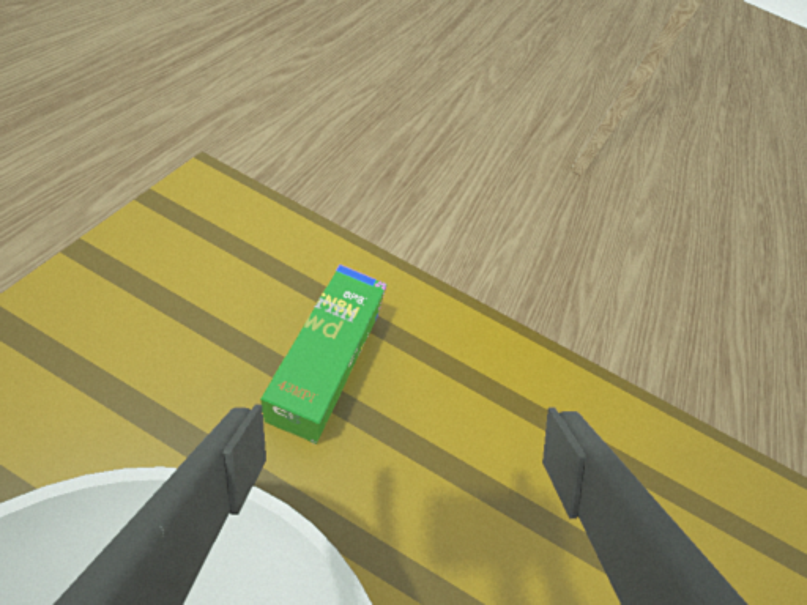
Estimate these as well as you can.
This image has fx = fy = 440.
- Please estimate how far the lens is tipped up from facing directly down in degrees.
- about 35 degrees
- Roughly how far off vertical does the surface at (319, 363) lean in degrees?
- about 90 degrees
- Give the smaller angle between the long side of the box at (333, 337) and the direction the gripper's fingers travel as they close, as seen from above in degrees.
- about 71 degrees
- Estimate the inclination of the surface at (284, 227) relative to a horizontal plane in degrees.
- about 0 degrees
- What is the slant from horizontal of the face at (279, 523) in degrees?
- about 76 degrees
